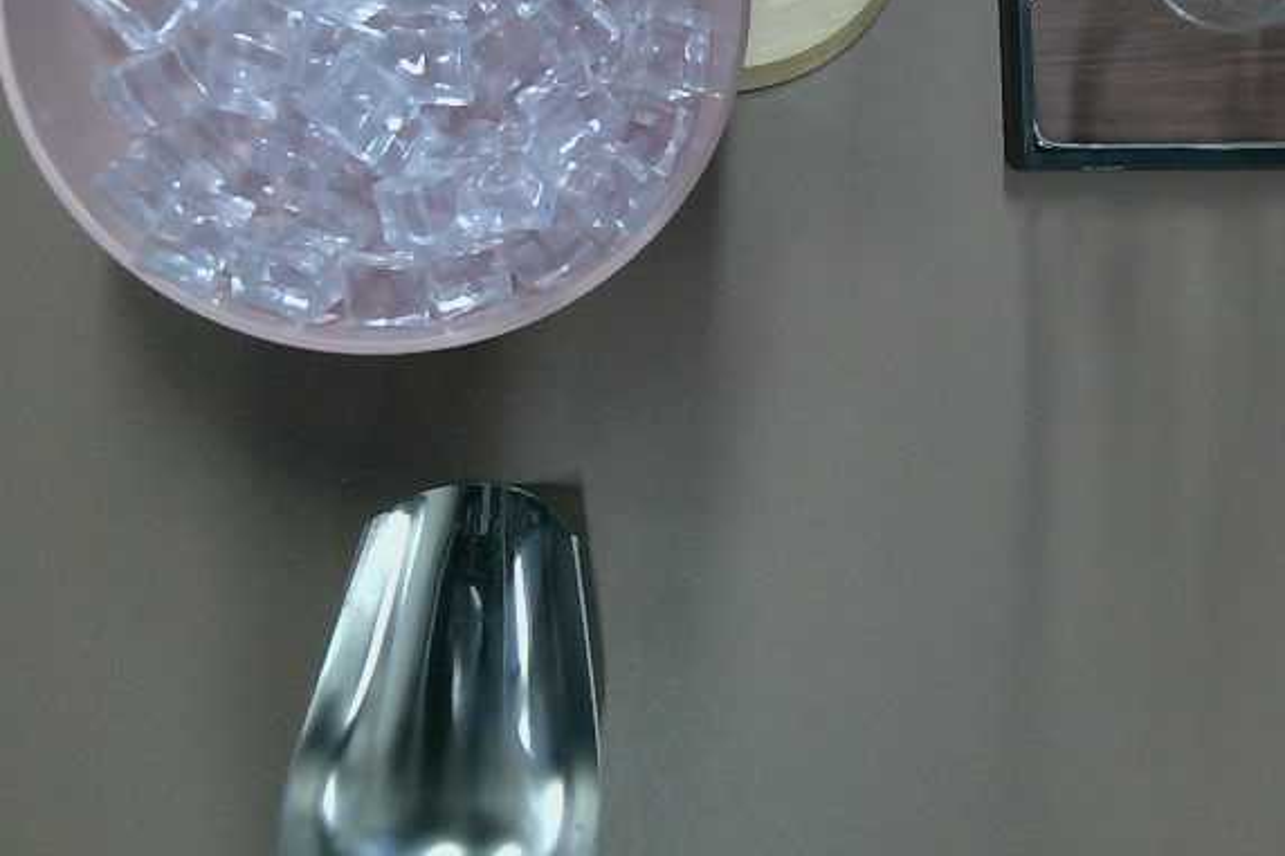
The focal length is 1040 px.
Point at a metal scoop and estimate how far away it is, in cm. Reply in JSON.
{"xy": [452, 726], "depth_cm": 32.9}
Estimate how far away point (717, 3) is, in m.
0.297
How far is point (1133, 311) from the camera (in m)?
0.390
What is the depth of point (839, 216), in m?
0.381
